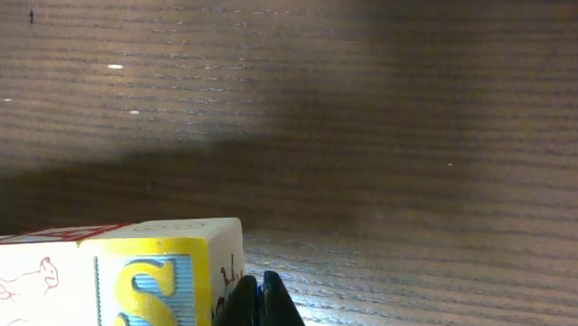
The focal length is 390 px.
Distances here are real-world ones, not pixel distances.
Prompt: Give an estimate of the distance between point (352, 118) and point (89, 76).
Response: 9.2 cm or so.

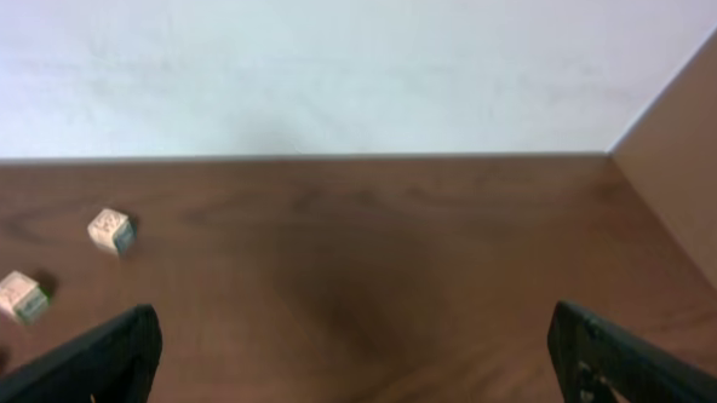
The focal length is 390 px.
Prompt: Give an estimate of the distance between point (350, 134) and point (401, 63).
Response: 12.7 cm or so.

